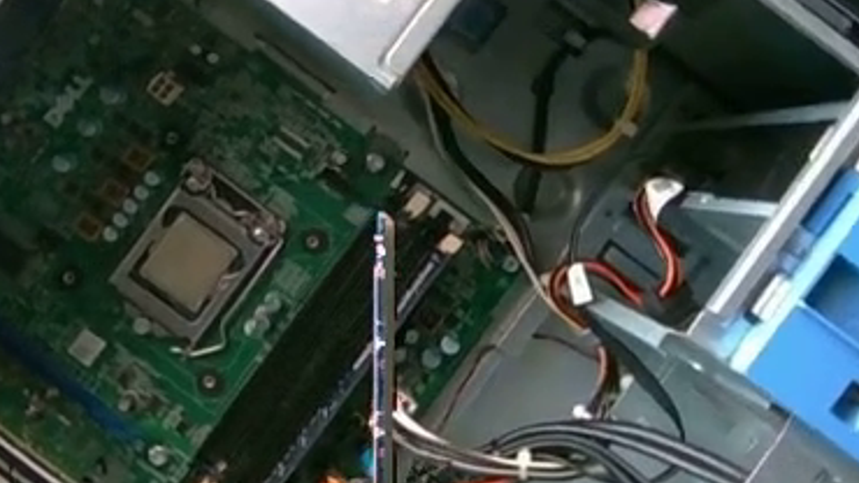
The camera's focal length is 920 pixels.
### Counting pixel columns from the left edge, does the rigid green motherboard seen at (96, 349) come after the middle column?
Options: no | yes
no

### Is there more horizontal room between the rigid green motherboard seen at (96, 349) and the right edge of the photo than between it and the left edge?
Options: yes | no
yes

